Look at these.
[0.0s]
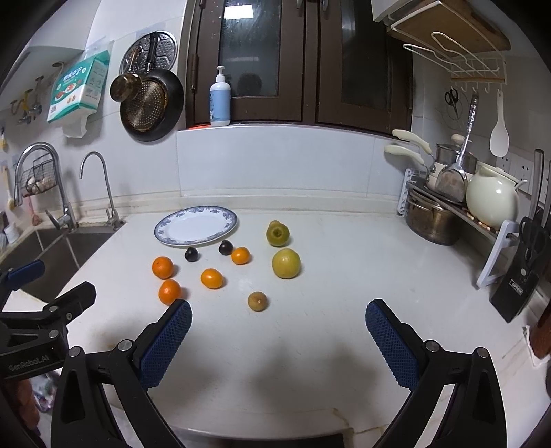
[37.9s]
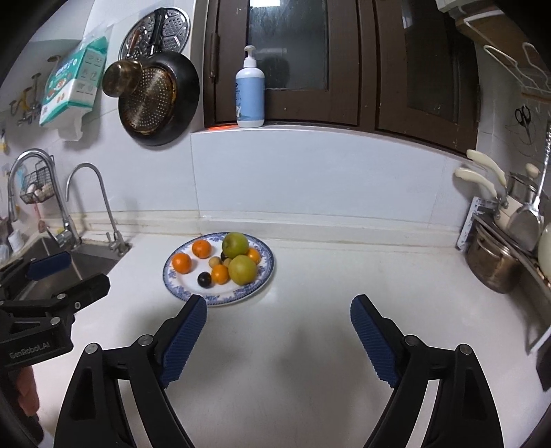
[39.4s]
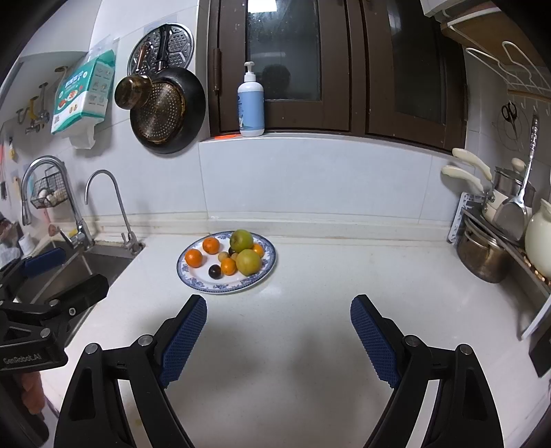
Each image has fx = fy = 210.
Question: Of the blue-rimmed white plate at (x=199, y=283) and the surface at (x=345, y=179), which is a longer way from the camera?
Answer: Comparing the surface at (x=345, y=179) and the blue-rimmed white plate at (x=199, y=283), the more distant object is the surface at (x=345, y=179).

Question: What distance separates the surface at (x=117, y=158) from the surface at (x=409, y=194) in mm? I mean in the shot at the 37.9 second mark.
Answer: The distance of the surface at (x=117, y=158) from the surface at (x=409, y=194) is about 738 millimeters.

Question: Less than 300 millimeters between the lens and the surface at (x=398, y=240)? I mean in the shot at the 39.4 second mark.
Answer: No.

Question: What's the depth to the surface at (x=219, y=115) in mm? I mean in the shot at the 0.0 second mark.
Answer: The surface at (x=219, y=115) sits 497 millimeters from the camera.

